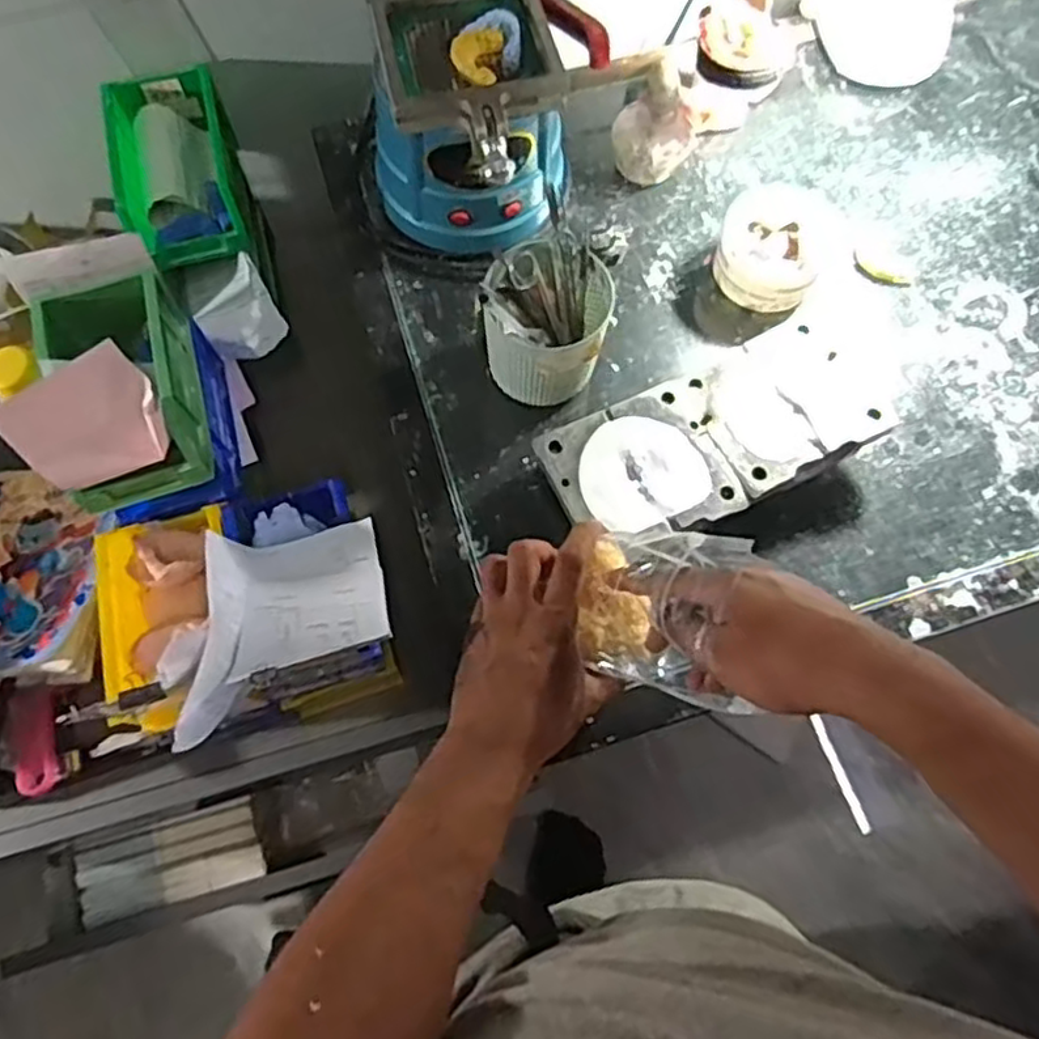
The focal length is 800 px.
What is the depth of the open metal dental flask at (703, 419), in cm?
63.0
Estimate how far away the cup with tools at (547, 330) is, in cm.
64.0
